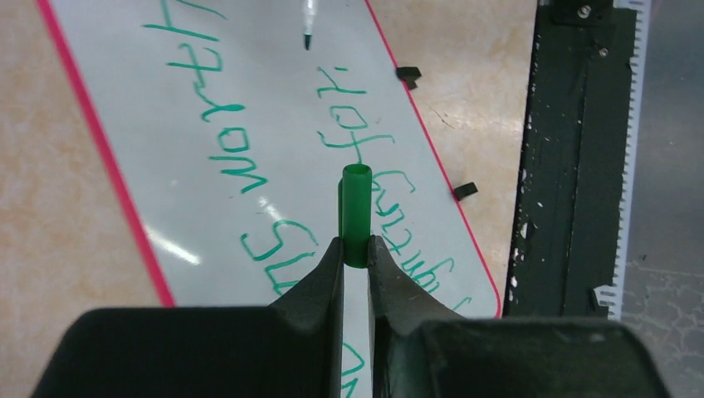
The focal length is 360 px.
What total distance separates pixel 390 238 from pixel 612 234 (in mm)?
282

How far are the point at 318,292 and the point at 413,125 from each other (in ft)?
1.052

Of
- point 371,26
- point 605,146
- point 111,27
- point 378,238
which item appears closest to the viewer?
point 378,238

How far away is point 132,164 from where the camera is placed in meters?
0.199

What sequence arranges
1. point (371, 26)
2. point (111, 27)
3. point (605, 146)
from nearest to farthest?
point (111, 27) < point (371, 26) < point (605, 146)

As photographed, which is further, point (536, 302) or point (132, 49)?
point (536, 302)

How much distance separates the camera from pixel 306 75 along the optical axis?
1.008 ft

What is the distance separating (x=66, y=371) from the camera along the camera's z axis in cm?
3.1

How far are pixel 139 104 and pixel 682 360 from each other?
580 millimetres

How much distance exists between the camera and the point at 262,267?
0.753 ft

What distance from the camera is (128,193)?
19.4 centimetres

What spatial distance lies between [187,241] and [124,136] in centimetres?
6.9

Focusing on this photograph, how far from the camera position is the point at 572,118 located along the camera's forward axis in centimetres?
42.1

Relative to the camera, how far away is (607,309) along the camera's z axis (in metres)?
0.404

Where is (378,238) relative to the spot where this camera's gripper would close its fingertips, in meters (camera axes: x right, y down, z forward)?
(0.008, -0.004, -0.006)

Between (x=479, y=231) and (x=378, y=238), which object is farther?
(x=479, y=231)

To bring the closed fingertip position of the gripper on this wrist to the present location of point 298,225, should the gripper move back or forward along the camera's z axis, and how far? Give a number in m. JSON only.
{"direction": "forward", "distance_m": 0.107}

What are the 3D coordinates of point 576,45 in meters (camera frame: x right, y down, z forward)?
(0.262, -0.185, 0.425)

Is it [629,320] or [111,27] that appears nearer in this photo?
[111,27]

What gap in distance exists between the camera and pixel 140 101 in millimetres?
213

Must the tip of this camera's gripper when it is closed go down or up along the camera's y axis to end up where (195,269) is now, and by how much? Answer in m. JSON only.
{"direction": "down", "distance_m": 0.021}

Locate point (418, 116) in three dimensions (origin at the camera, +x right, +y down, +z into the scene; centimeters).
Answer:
(6.7, -9.1, 39.6)

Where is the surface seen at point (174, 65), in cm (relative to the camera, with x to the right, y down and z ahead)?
(-12.0, -8.7, 23.3)

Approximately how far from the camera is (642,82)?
1.379 feet

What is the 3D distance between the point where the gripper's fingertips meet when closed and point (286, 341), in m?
0.105

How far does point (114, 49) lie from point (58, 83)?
0.315 meters

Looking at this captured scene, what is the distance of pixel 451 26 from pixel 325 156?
26.4cm
